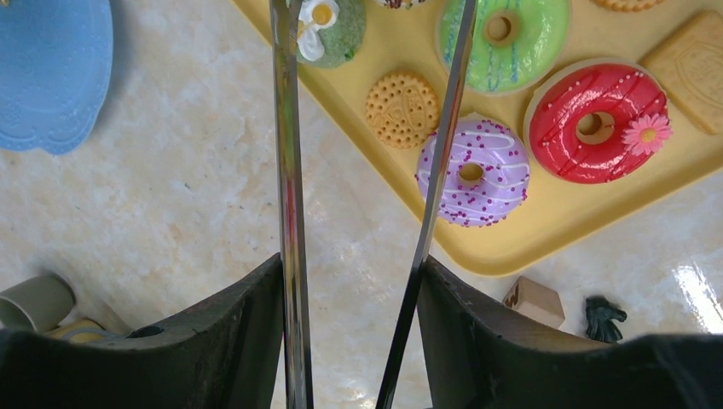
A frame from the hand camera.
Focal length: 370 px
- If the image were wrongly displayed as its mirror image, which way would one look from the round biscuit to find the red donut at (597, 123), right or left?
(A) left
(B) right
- A
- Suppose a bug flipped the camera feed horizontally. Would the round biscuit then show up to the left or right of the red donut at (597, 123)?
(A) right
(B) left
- A
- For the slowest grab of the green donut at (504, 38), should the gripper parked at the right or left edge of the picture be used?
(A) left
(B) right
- A
